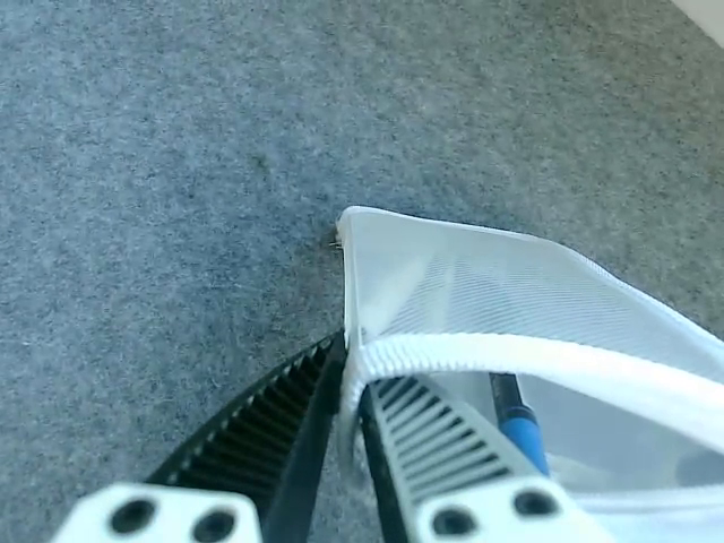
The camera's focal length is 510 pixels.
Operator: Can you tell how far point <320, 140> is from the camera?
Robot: 0.32 meters or so.
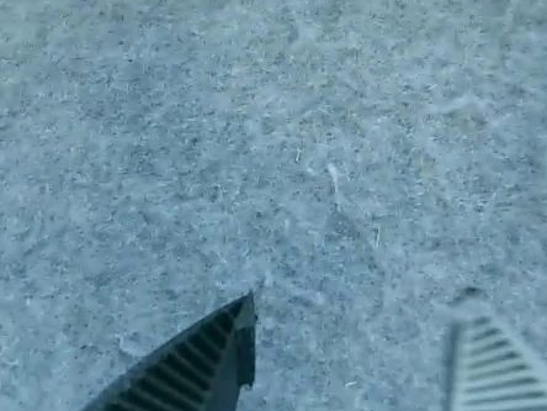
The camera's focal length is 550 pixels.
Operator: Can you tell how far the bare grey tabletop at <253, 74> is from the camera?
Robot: 0.19 meters or so.
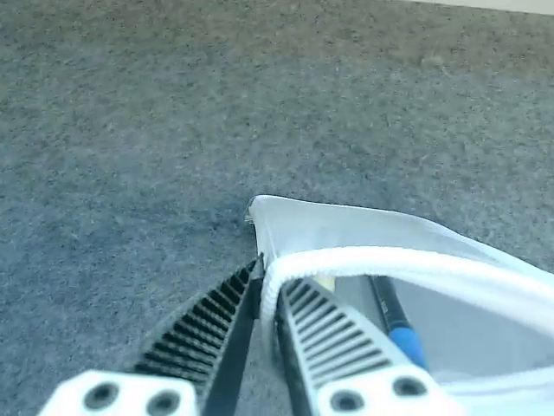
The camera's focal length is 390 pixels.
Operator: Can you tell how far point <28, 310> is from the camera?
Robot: 0.27 meters or so.
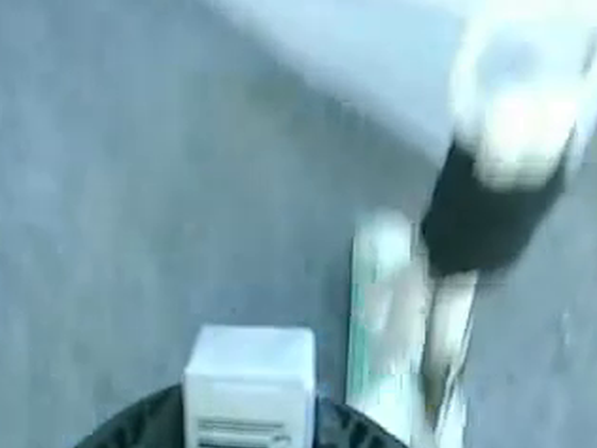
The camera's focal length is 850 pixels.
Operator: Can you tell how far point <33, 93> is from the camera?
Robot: 0.33 meters or so.
